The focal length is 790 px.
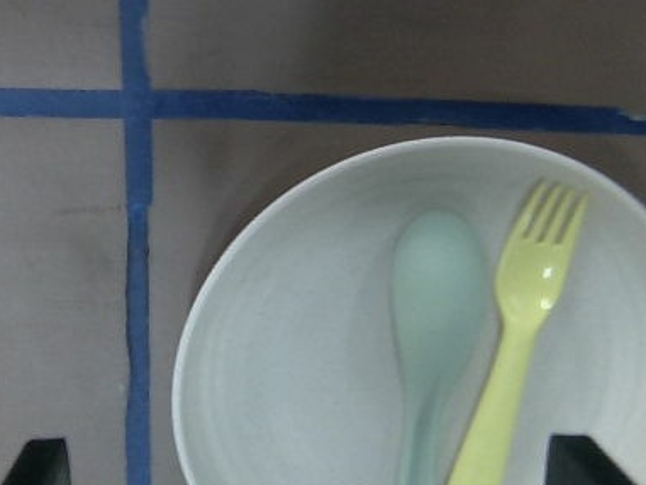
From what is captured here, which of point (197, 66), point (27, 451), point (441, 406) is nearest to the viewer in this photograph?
point (27, 451)

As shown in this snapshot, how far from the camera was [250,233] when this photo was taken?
0.267m

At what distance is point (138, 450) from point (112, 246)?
0.286 ft

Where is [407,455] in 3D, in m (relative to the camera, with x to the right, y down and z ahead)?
(0.035, 0.088, 0.330)

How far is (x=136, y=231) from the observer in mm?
290

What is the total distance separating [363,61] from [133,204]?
0.320ft

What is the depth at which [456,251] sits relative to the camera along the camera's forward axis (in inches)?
12.15

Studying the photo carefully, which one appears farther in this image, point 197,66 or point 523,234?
point 523,234

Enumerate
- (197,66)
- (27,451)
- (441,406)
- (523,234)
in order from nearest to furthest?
(27,451) → (197,66) → (523,234) → (441,406)

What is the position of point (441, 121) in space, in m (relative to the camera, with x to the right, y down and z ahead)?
(0.043, -0.044, 0.295)

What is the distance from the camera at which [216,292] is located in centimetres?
27.5

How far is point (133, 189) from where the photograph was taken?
28.6cm

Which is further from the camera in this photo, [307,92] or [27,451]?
[307,92]

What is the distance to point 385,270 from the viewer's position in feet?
1.012

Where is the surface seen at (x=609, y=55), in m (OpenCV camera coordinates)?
(0.102, -0.067, 0.296)

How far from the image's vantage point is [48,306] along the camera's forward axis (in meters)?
0.293

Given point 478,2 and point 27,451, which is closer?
point 27,451

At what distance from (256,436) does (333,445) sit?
0.033 meters

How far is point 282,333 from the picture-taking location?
30.6cm

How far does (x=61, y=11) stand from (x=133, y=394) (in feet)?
0.481

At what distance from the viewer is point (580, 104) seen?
300 millimetres

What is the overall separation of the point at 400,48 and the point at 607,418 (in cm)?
17.6

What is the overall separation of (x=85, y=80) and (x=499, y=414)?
20.0cm
